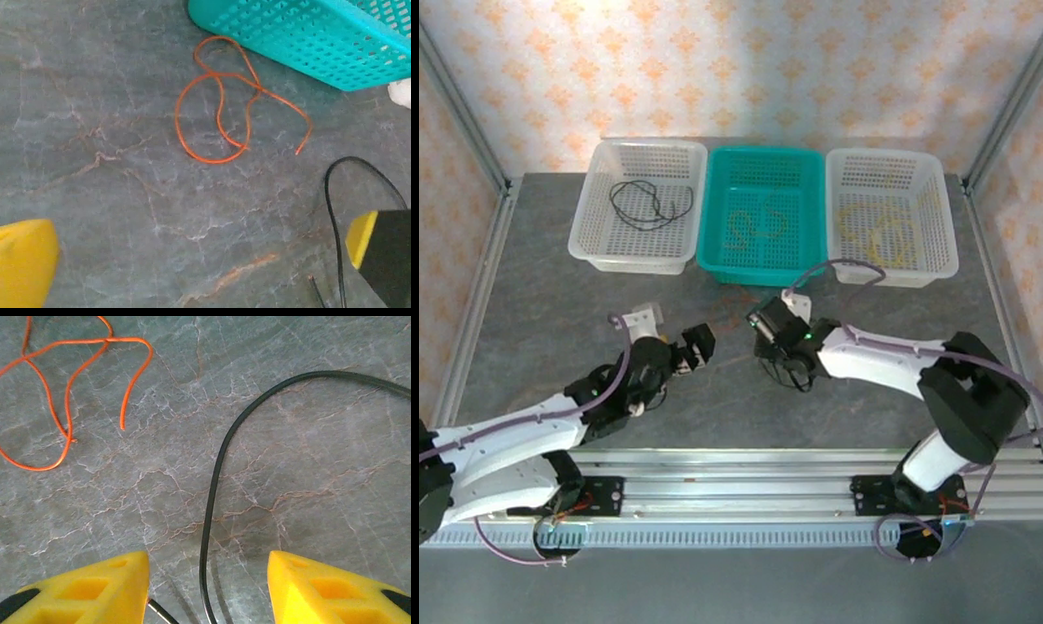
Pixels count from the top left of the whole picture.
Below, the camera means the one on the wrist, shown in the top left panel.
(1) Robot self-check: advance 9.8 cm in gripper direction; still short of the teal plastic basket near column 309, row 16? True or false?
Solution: true
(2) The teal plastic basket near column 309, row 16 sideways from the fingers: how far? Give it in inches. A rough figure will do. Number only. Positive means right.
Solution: 2
